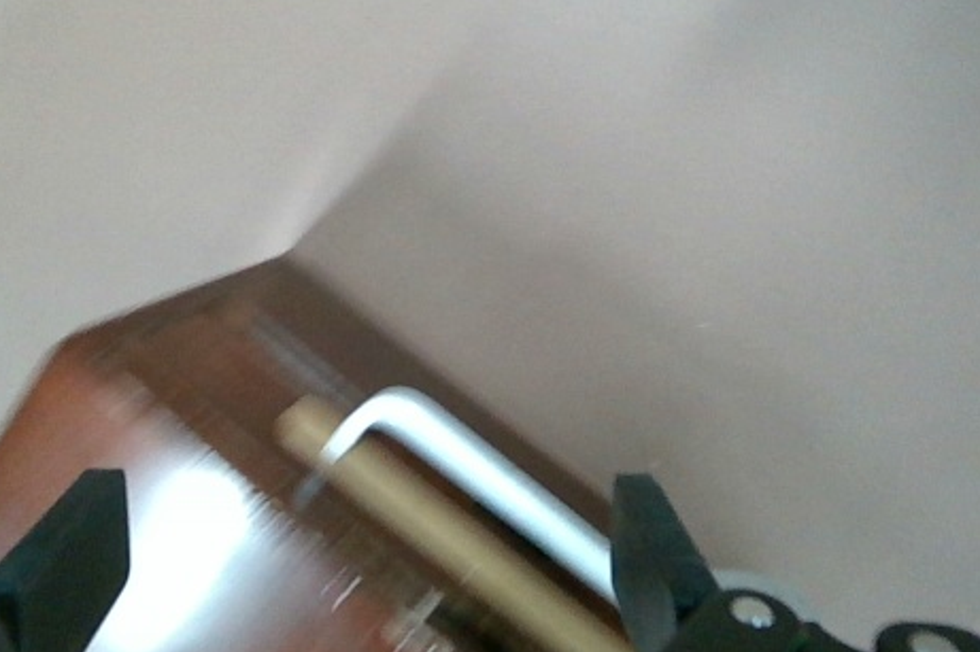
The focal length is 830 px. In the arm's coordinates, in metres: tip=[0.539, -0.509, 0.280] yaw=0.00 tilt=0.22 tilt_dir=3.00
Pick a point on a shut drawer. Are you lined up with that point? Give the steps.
Shut drawer: pixel (436, 529)
Spot straight below the gripper: (519, 289)
Error right in the picture: about -0.014 m
Error up in the picture: about -0.063 m
Picture right, in the arm's axes = (cos(yaw), sin(yaw)) = (cos(0.00), sin(0.00)) = (1.000, 0.000)
Picture up, in the arm's axes = (-sin(yaw), cos(yaw)) = (0.000, 1.000)
Move = error right * picture right + error up * picture up = -0.014 * (1.000, 0.000) + (-0.063) * (0.000, 1.000) = (-0.014, -0.063) m
Goal = tip + move = (0.539, -0.509) + (-0.014, -0.063) = (0.525, -0.572) m
Distance to move = sqrt((-0.014)^2 + (-0.063)^2) = 0.065 m
Lined up (within 0.02 m)? 0.065 >= 0.02, so no
